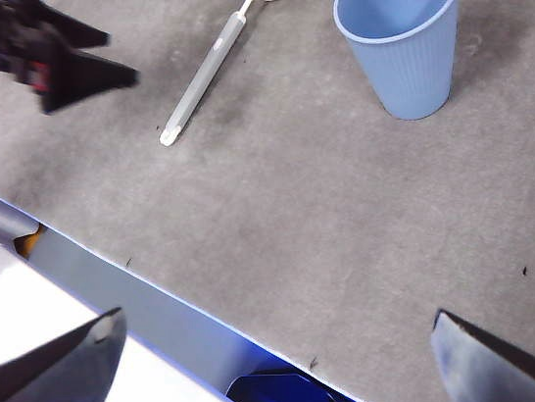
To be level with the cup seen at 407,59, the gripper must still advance 20.3cm.
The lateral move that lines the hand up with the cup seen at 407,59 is 8.4cm right.
